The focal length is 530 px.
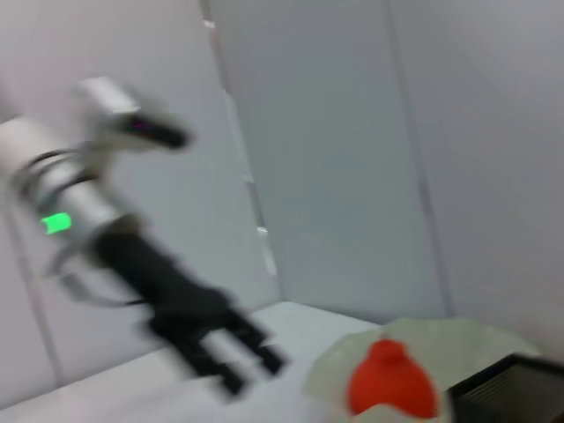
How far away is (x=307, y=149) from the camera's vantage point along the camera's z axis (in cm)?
82.3

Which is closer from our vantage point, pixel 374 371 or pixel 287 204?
pixel 374 371

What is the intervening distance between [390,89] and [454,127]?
0.101 meters

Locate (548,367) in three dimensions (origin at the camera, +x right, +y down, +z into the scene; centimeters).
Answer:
(17.3, 10.2, 35.7)

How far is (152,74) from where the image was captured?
906 mm

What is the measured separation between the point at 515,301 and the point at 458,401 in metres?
0.303

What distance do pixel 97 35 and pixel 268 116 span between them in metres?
0.299

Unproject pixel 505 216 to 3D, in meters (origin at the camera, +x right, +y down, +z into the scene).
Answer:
(0.235, 0.004, 0.581)

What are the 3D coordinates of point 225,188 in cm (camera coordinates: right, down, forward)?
(-11.6, -4.5, 98.1)

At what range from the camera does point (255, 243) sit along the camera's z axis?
3.326 feet

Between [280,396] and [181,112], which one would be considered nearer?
[280,396]

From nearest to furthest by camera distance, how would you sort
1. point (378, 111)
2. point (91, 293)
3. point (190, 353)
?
point (190, 353) < point (378, 111) < point (91, 293)

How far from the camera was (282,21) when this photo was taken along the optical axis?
0.788m

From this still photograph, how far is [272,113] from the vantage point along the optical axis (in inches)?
34.26

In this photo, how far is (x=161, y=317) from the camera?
0.437 meters

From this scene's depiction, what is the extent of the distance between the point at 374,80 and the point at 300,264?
0.370 meters

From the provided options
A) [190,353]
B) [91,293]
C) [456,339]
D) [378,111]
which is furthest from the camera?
[91,293]

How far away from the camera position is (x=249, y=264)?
100.9cm

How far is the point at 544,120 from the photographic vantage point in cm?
52.1

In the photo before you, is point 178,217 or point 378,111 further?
point 178,217

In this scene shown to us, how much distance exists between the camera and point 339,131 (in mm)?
755

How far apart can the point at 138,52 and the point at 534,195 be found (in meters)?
0.656

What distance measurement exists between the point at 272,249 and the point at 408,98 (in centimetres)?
43.6
